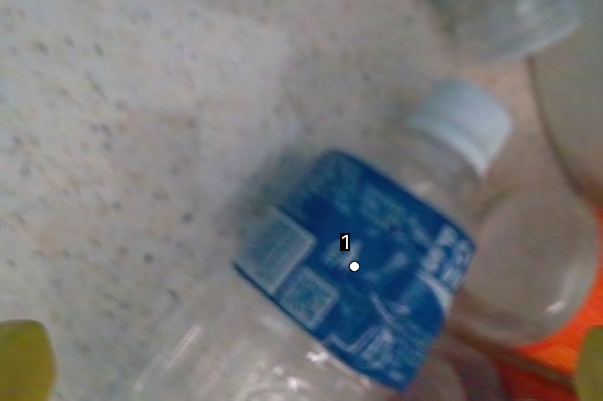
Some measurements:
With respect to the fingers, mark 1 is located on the right.
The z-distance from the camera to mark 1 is 5 in.
